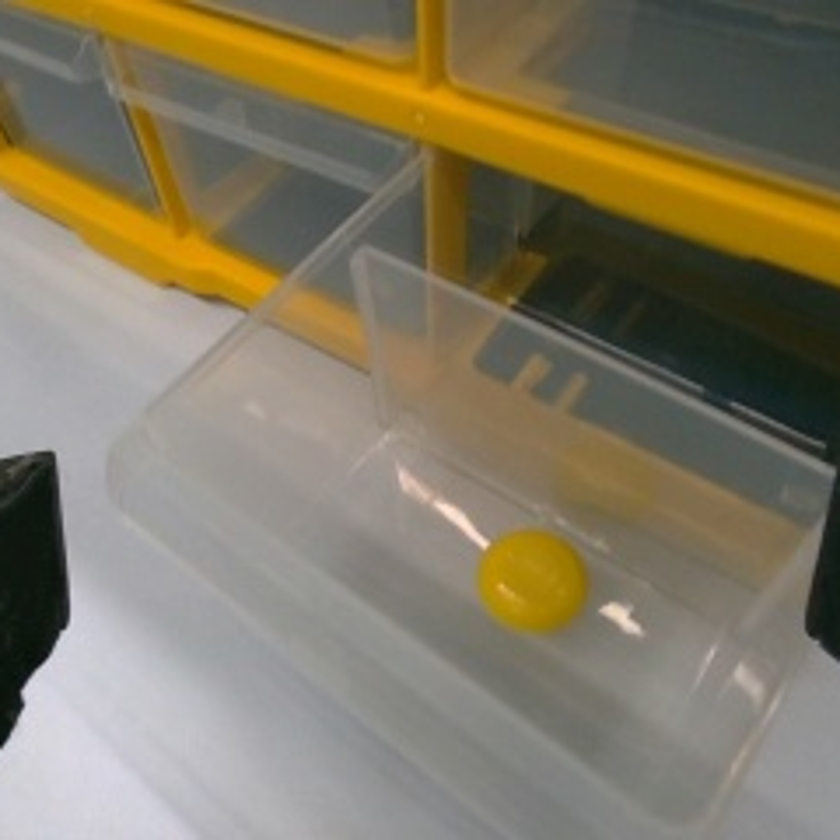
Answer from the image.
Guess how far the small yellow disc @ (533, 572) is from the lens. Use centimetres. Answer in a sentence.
The camera sees the small yellow disc @ (533, 572) at a depth of 19.9 centimetres.
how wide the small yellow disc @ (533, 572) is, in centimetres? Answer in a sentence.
For the small yellow disc @ (533, 572), the width is 2.8 centimetres.
